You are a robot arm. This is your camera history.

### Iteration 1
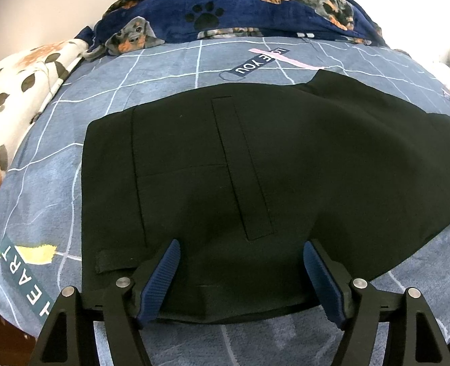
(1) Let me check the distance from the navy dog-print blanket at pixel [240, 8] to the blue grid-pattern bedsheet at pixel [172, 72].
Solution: approx 0.224 meters

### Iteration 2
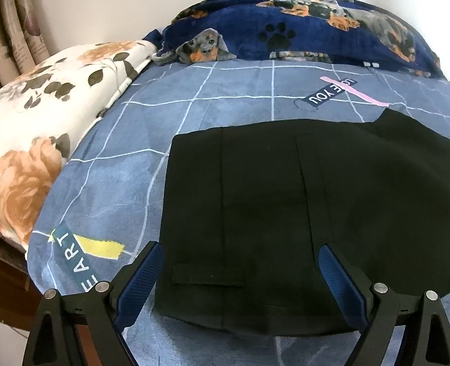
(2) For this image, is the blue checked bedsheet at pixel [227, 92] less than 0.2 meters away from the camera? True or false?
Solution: false
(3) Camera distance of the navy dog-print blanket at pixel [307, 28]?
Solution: Approximately 0.321 meters.

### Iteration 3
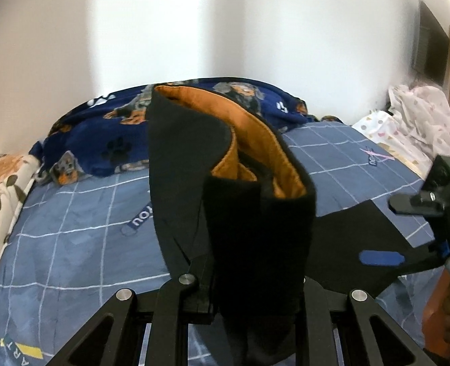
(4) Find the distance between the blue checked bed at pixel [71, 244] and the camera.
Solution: Around 0.301 meters.
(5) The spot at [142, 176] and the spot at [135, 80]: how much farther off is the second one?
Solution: Looks like 0.079 meters.
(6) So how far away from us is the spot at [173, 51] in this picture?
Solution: The depth is 0.524 meters.
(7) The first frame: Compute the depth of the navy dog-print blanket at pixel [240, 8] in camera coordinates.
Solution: 0.315 meters, roughly.
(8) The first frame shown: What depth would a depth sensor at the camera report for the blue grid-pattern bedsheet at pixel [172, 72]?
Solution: Roughly 0.276 meters.

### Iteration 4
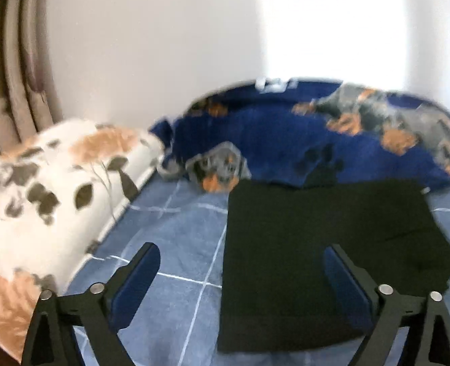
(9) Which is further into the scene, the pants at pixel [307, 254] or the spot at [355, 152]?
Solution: The spot at [355, 152] is farther.
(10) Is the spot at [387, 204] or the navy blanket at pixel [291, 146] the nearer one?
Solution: Going with the spot at [387, 204].
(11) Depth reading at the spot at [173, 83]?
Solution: It's 0.450 meters away.
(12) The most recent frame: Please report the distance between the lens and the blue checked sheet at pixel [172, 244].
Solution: The camera is 0.267 meters from the blue checked sheet at pixel [172, 244].
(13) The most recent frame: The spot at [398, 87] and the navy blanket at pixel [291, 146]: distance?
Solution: Best guess: 0.395 meters.
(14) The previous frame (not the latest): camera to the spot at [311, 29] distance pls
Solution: 0.579 meters, roughly.
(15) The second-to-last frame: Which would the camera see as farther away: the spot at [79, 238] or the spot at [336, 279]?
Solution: the spot at [79, 238]
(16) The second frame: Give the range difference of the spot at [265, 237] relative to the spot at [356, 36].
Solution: -0.164 meters.
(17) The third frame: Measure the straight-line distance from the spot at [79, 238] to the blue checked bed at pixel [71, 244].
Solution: Approximately 0.021 meters.
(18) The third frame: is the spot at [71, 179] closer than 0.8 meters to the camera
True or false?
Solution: true
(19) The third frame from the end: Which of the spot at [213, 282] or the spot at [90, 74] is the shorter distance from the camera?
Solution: I'd say the spot at [213, 282].
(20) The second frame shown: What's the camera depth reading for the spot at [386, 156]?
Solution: It's 0.156 meters away.
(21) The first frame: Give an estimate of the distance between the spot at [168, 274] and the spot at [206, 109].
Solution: It's about 0.122 meters.
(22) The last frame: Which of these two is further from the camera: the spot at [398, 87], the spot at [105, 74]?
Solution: The spot at [105, 74], it's more distant.
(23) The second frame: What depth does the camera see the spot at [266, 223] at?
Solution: The spot at [266, 223] sits about 0.141 meters away.
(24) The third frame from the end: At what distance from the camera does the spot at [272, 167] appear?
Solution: The camera is 0.160 meters from the spot at [272, 167].
